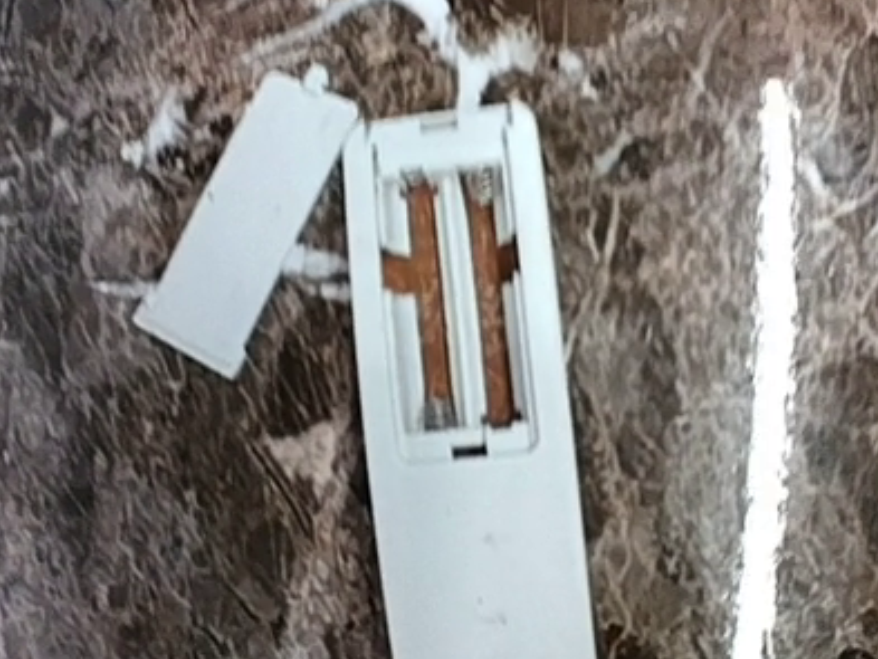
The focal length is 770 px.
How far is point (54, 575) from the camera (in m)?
0.14
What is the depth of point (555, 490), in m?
0.12
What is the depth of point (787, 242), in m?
0.15
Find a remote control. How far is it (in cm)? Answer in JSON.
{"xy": [468, 523], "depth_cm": 12.4}
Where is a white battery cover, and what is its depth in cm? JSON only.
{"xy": [249, 220], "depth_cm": 15.2}
